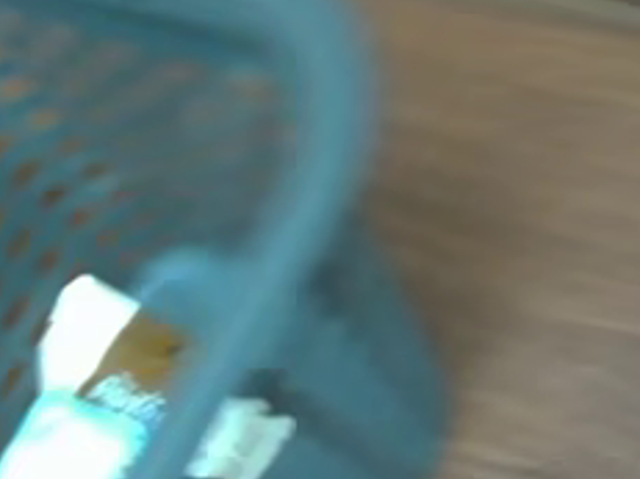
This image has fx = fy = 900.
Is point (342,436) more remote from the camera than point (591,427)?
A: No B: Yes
A
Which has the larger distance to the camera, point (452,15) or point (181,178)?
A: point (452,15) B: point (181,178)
A
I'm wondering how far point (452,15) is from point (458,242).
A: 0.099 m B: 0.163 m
B
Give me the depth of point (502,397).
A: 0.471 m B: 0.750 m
A
